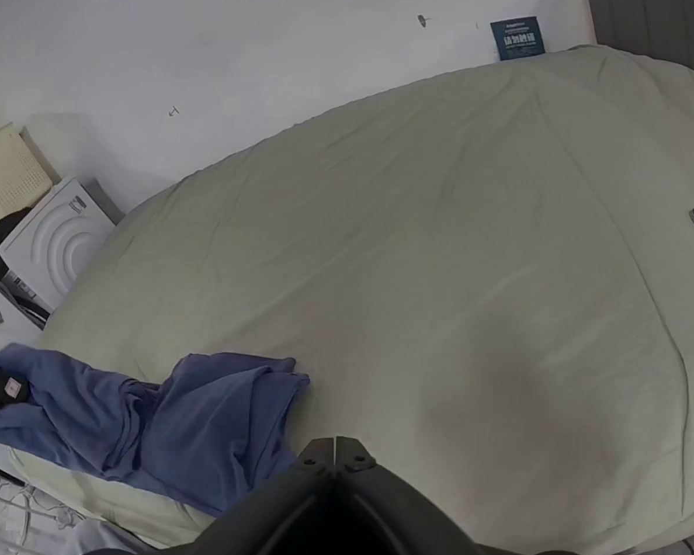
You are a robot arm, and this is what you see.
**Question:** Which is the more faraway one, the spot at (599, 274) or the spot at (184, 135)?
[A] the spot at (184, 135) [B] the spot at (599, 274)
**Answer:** A

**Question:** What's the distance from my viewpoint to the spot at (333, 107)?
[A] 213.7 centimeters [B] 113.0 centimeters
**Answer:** B

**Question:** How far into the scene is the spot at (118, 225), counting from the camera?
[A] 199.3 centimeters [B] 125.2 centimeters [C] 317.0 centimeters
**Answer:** B

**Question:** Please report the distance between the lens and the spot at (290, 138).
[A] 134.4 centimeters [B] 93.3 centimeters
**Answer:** B

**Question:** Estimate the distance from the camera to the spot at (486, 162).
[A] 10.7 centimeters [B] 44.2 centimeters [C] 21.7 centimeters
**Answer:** B

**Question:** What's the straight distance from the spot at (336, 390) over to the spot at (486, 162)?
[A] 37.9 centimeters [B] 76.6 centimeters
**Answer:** A

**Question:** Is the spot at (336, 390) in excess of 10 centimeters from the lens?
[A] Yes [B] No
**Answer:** A

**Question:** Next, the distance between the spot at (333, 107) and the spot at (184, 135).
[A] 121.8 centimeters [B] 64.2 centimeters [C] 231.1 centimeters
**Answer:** B

